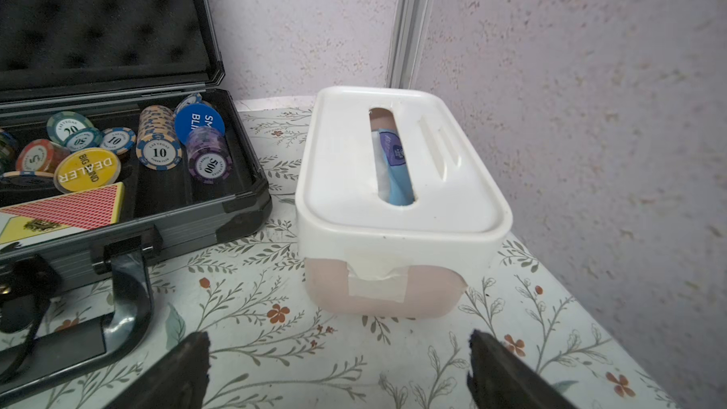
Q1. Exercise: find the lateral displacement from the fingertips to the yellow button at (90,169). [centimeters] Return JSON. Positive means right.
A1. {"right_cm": -23.6}

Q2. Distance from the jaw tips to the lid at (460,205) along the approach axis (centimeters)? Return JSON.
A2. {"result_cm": 7.9}

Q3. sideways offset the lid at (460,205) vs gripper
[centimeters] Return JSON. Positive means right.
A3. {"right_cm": 7.0}

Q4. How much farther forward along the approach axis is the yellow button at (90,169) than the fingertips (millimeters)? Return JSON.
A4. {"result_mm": 171}

